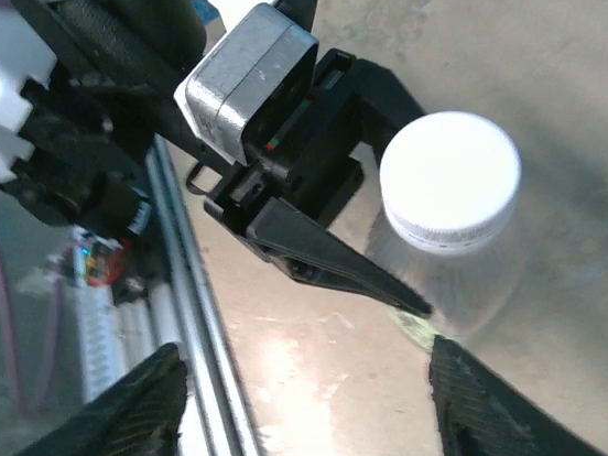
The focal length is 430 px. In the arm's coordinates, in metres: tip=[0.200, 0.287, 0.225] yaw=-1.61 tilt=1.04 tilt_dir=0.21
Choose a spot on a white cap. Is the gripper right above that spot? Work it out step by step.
White cap: at (449, 169)
Where the gripper would land: (446, 424)
Offset right in the image: about 0.037 m
Offset up in the image: about 0.054 m
Image right, in the arm's axes = (cos(yaw), sin(yaw)) = (cos(-1.61), sin(-1.61)) = (-0.039, -0.999)
Image up, in the arm's axes = (-sin(yaw), cos(yaw)) = (0.999, -0.039)
Move = offset right * image right + offset up * image up = 0.037 * (-0.039, -0.999) + 0.054 * (0.999, -0.039) = (0.053, -0.039) m
New position = tip + move = (0.200, 0.287) + (0.053, -0.039) = (0.253, 0.248) m
Length of the move = sqrt(0.053^2 + (-0.039)^2) = 0.066 m
Lined up (within 0.02 m)? 0.066 >= 0.02, so no
